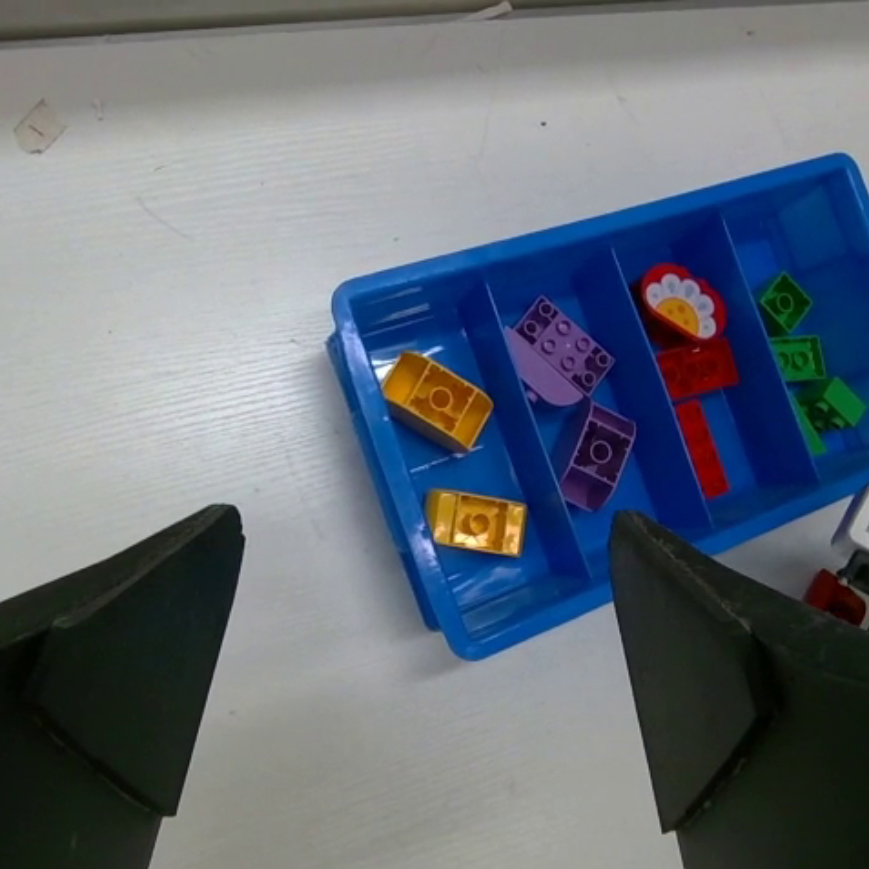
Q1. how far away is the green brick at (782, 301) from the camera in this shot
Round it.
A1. 50 cm.

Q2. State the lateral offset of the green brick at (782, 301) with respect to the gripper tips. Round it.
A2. 24 cm to the right.

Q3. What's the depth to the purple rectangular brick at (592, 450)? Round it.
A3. 43 cm.

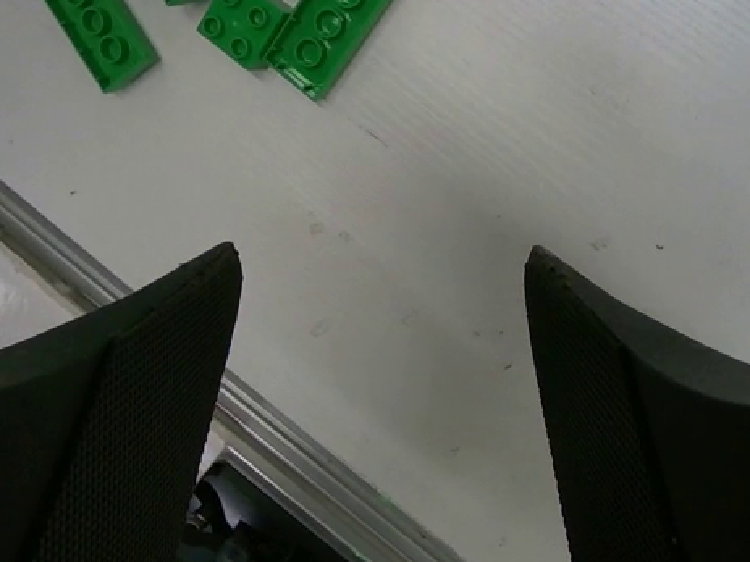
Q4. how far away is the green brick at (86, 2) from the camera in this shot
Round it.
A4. 31 cm.

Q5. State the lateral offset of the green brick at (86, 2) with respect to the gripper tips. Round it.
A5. 15 cm to the left.

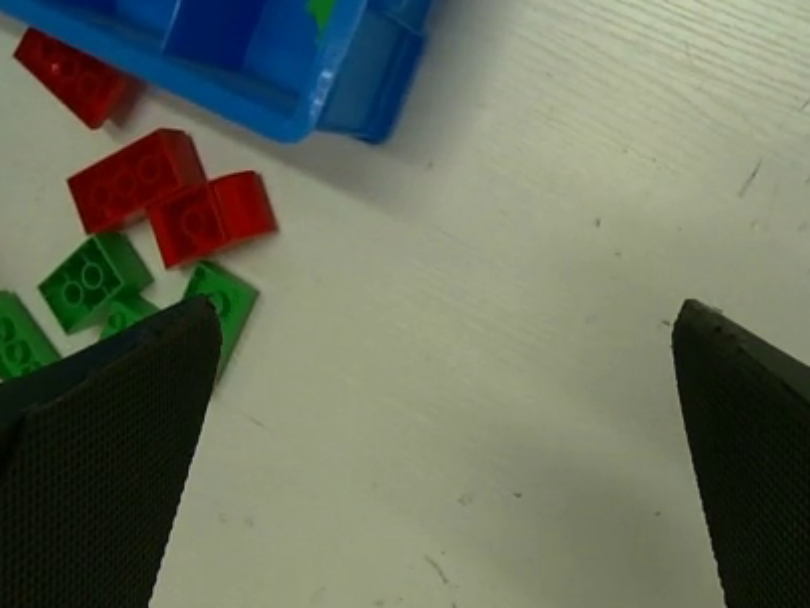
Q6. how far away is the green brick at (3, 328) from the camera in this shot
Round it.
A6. 43 cm.

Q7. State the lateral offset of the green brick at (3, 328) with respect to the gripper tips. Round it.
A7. 26 cm to the left.

